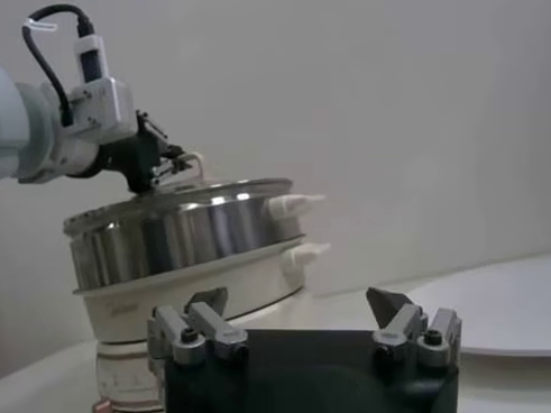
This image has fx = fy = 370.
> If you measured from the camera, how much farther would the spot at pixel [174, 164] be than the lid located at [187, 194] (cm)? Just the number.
10.7
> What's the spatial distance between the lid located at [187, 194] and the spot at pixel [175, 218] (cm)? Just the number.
2.7
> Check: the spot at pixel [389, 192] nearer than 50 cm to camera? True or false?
False.
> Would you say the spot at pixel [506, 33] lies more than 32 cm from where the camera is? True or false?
True.
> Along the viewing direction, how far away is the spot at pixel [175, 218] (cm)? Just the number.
37.1
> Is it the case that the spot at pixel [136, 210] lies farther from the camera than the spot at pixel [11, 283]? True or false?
False.
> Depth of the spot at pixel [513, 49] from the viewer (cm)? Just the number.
69.0
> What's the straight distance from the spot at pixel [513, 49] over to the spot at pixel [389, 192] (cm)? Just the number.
35.3
